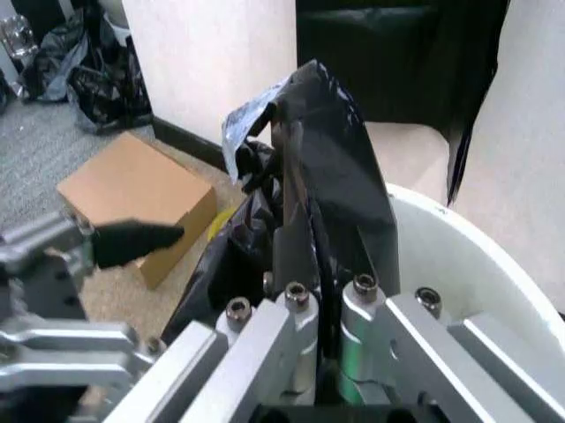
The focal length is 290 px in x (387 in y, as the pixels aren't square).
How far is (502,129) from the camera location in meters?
0.35

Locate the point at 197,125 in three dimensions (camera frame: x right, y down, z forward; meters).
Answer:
(-0.196, -0.155, 0.684)

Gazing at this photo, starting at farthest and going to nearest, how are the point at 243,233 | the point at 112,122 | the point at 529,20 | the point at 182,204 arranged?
the point at 112,122 > the point at 182,204 > the point at 529,20 > the point at 243,233

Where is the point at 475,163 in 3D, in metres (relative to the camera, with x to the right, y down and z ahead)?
(0.268, -0.050, 0.388)

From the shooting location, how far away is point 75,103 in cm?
79.1

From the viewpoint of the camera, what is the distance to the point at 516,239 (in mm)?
404

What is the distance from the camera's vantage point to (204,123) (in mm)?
667

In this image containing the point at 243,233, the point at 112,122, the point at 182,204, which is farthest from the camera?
the point at 112,122

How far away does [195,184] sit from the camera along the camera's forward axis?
588 mm

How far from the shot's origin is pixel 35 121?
32.96 inches

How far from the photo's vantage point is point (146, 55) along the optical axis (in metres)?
0.66

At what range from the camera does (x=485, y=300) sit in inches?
9.16

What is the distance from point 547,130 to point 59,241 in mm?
469

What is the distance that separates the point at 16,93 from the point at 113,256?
101.9 centimetres

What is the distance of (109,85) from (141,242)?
0.77 meters

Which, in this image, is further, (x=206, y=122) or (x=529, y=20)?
(x=206, y=122)

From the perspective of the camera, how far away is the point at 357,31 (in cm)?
34.4

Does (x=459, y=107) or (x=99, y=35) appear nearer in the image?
(x=459, y=107)

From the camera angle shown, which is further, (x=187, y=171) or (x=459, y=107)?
(x=187, y=171)

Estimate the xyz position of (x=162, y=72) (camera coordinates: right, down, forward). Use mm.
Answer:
(-268, -241, 657)

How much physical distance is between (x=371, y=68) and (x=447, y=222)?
0.19 metres

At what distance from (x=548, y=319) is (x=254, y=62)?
46.4cm

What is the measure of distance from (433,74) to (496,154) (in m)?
0.12
